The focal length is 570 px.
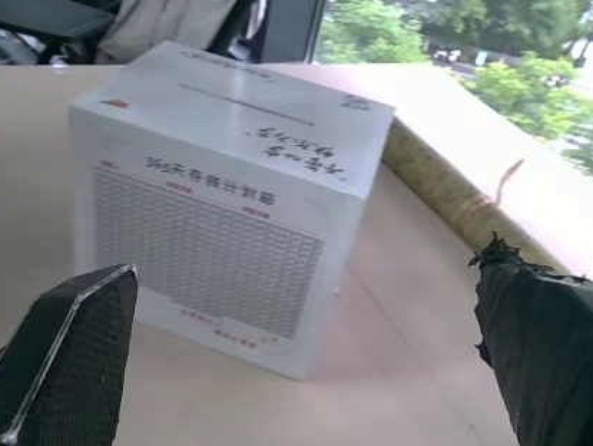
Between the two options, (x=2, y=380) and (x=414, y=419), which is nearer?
(x=2, y=380)

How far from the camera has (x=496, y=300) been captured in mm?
97

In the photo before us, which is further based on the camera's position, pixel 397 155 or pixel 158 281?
pixel 397 155

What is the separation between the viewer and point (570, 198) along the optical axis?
59.5 centimetres

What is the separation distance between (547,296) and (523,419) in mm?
19

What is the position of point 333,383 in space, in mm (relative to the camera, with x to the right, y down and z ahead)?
(23, 102, 358)

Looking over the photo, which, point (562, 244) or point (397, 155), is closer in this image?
point (562, 244)

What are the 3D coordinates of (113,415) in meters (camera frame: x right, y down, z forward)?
(-0.029, 0.030, 0.086)

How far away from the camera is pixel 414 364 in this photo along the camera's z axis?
0.384 m

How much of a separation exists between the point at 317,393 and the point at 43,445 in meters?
0.303

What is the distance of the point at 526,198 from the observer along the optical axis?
0.522m

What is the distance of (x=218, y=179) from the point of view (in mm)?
301

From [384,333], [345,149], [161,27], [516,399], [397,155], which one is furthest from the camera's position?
[161,27]

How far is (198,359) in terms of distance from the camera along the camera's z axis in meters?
0.354

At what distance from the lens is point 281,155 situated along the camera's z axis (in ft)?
0.969

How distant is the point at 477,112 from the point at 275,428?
0.541m

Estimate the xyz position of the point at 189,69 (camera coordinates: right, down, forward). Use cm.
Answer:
(-6.6, -9.4, 34.8)

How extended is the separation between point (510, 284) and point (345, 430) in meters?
0.265

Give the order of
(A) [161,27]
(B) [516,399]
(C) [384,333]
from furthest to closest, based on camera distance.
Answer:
(A) [161,27]
(C) [384,333]
(B) [516,399]

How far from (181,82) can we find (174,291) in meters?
0.127

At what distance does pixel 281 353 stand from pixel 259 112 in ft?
0.478

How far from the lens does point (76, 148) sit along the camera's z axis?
306mm

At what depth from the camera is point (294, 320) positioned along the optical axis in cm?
33.6
